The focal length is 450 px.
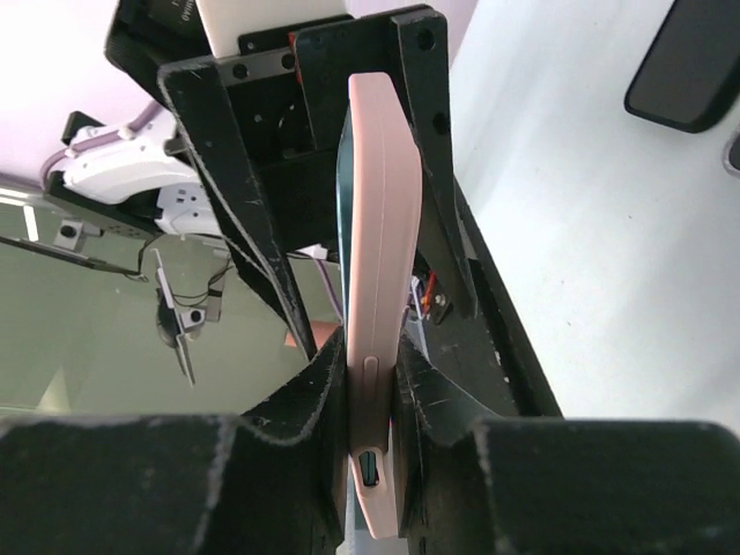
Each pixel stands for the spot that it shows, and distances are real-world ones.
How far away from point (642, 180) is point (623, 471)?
0.31 meters

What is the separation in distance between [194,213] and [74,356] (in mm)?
861

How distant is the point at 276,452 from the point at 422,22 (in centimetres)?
17.6

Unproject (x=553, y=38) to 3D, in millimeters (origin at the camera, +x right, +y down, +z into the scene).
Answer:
(172, -233, 431)

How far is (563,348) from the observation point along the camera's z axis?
334 millimetres

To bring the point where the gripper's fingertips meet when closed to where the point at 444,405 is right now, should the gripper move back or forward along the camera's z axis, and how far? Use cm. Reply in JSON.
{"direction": "back", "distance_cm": 6.9}

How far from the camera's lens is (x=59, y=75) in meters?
0.71

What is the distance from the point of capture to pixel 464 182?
0.58m

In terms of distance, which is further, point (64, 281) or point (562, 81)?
point (64, 281)

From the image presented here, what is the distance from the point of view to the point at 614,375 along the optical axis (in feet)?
0.93

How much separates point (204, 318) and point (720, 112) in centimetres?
98.9

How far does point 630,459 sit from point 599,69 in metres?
0.40

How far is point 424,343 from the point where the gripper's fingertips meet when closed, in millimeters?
439

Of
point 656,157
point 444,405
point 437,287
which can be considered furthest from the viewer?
point 437,287

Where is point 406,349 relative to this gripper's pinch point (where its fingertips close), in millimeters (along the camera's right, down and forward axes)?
(9, 1, -35)

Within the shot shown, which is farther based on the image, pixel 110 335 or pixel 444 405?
pixel 110 335

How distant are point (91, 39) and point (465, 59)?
56.1 cm

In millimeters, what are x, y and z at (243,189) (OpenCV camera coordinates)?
(-50, -35, 173)

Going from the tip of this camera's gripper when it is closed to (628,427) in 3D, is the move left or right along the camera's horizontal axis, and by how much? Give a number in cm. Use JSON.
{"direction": "right", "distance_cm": 2.0}

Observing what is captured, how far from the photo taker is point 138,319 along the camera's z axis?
1.11 m

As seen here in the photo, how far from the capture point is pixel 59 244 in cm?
84.2

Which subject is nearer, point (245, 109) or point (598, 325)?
point (245, 109)

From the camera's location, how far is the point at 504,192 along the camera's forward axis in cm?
46.7

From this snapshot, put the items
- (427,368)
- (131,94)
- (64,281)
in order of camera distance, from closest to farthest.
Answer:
(427,368), (131,94), (64,281)

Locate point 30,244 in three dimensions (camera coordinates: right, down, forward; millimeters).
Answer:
(-624, -65, 809)

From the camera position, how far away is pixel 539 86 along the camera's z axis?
43.8cm

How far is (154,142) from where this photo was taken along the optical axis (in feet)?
1.18
